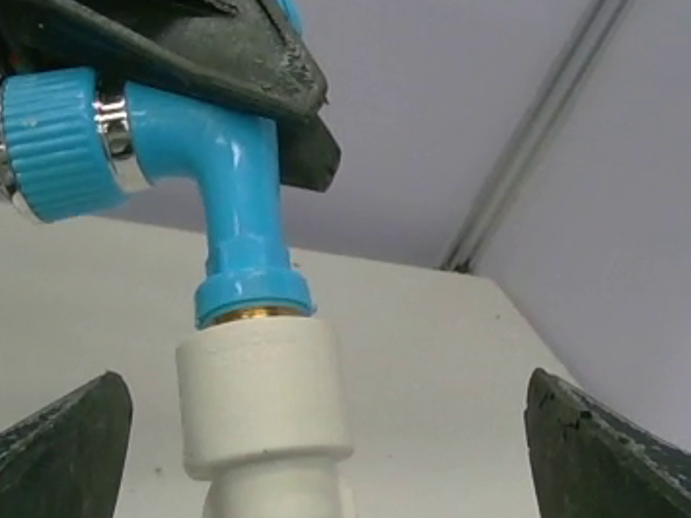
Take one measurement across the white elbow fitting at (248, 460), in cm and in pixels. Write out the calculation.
Real span ~ 3.4 cm
Opposite edges: (185, 466), (350, 453)
Span in the image = sqrt((350 - 185)**2 + (466 - 453)**2) = 166 px
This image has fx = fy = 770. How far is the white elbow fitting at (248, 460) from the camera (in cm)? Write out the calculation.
Distance = focal length * real span / span in the image = 770 * 3.4 / 166 = 15.8 cm
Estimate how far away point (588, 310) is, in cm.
81.8
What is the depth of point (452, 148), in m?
0.89
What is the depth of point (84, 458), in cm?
12.5
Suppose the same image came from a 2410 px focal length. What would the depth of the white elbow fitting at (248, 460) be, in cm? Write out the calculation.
Distance = focal length * real span / span in the image = 2410 * 3.4 / 166 = 49.4 cm
